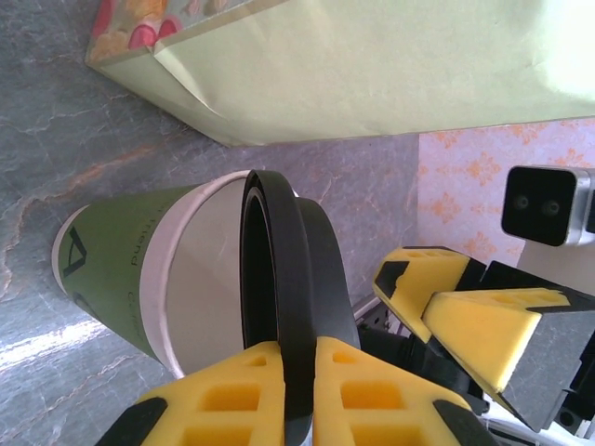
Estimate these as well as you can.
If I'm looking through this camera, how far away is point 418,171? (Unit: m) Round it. 0.65 m
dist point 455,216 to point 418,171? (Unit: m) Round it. 0.12 m
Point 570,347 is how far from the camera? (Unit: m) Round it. 0.15 m
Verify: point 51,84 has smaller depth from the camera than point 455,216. yes
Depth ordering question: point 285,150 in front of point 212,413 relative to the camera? no
